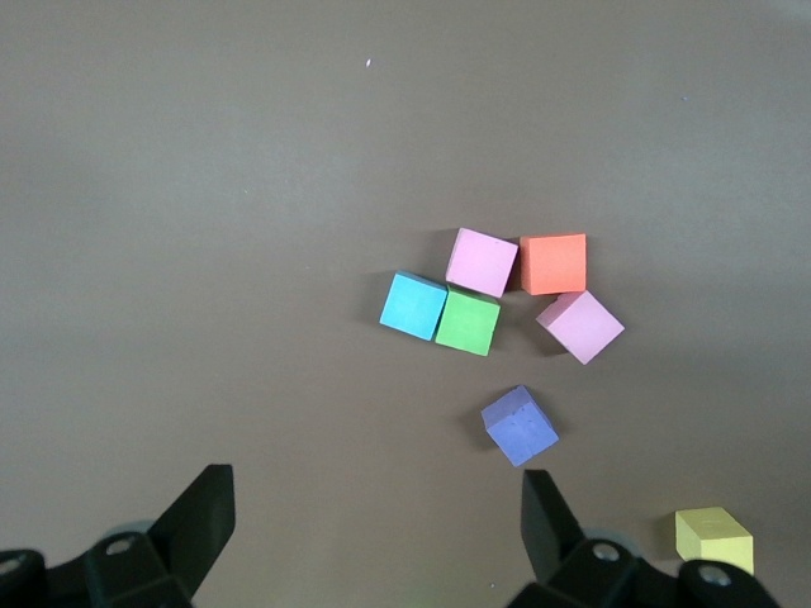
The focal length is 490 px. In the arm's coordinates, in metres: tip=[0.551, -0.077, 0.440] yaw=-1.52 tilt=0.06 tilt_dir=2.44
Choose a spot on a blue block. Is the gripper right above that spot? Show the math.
Blue block: at (516, 423)
Where the gripper would land: (415, 318)
Gap right in the picture ≈ 0.113 m
Gap up in the picture ≈ -0.124 m
Picture right, in the arm's axes = (cos(yaw), sin(yaw)) = (cos(-1.52), sin(-1.52)) = (0.051, -0.999)
Picture up, in the arm's axes = (-sin(yaw), cos(yaw)) = (0.999, 0.051)
Move = gap right · picture right + gap up · picture up = 0.113 · (0.051, -0.999) + (-0.124) · (0.999, 0.051) = (-0.118, -0.119) m
New position = tip + move = (0.551, -0.077) + (-0.118, -0.119) = (0.433, -0.196) m
Length of the move = √((-0.118)² + (-0.119)²) = 0.168 m
Lined up (within 0.02 m)? 0.168 ≥ 0.02, so no
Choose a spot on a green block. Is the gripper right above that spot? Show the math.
Green block: at (472, 313)
Where the gripper would land: (415, 318)
Gap right in the picture ≈ 0.062 m
Gap up in the picture ≈ 0.005 m
Picture right, in the arm's axes = (cos(yaw), sin(yaw)) = (cos(-1.52), sin(-1.52)) = (0.051, -0.999)
Picture up, in the arm's axes = (-sin(yaw), cos(yaw)) = (0.999, 0.051)
Move = gap right · picture right + gap up · picture up = 0.062 · (0.051, -0.999) + 0.005 · (0.999, 0.051) = (0.008, -0.062) m
New position = tip + move = (0.551, -0.077) + (0.008, -0.062) = (0.559, -0.139) m
Length of the move = √(0.008² + (-0.062)²) = 0.063 m
Lined up (within 0.02 m)? 0.063 ≥ 0.02, so no
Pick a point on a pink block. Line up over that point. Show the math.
Pink block: at (578, 322)
Where the gripper would land: (415, 318)
Gap right in the picture ≈ 0.179 m
Gap up in the picture ≈ -0.007 m
Picture right, in the arm's axes = (cos(yaw), sin(yaw)) = (cos(-1.52), sin(-1.52)) = (0.051, -0.999)
Picture up, in the arm's axes = (-sin(yaw), cos(yaw)) = (0.999, 0.051)
Move = gap right · picture right + gap up · picture up = 0.179 · (0.051, -0.999) + (-0.007) · (0.999, 0.051) = (0.002, -0.179) m
New position = tip + move = (0.551, -0.077) + (0.002, -0.179) = (0.553, -0.256) m
Length of the move = √(0.002² + (-0.179)²) = 0.179 m
Lined up to begin with (within 0.02 m)? 0.179 ≥ 0.02, so no
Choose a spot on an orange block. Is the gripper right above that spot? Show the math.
Orange block: at (553, 260)
Where the gripper would land: (415, 318)
Gap right in the picture ≈ 0.149 m
Gap up in the picture ≈ 0.062 m
Picture right, in the arm's axes = (cos(yaw), sin(yaw)) = (cos(-1.52), sin(-1.52)) = (0.051, -0.999)
Picture up, in the arm's axes = (-sin(yaw), cos(yaw)) = (0.999, 0.051)
Move = gap right · picture right + gap up · picture up = 0.149 · (0.051, -0.999) + 0.062 · (0.999, 0.051) = (0.070, -0.146) m
New position = tip + move = (0.551, -0.077) + (0.070, -0.146) = (0.621, -0.223) m
Length of the move = √(0.070² + (-0.146)²) = 0.162 m
Lined up (within 0.02 m)? 0.162 ≥ 0.02, so no
